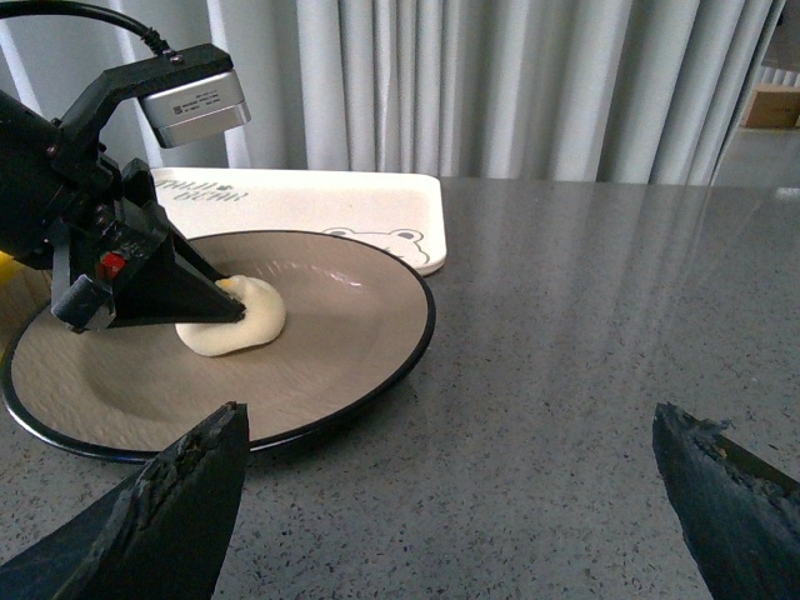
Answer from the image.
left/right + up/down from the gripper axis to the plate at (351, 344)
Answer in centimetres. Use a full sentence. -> The sideways and vertical offset from the gripper's axis to the plate at (351, 344) is 4 centimetres left and 10 centimetres down.
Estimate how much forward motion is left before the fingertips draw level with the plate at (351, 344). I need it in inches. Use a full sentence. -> Counting only the direction the gripper points, the plate at (351, 344) is ahead of the jaw tips by 7 inches.
